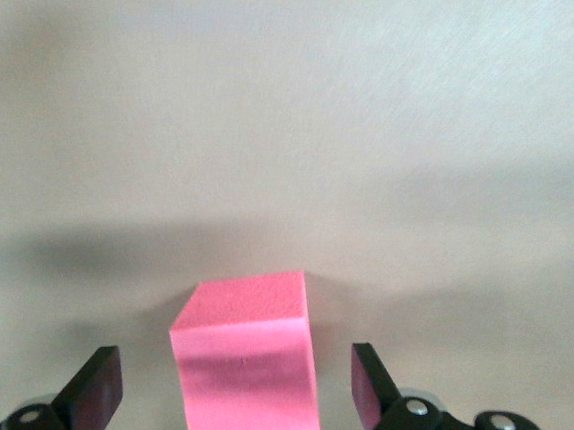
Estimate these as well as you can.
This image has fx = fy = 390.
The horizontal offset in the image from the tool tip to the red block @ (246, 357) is 0.4 cm right.
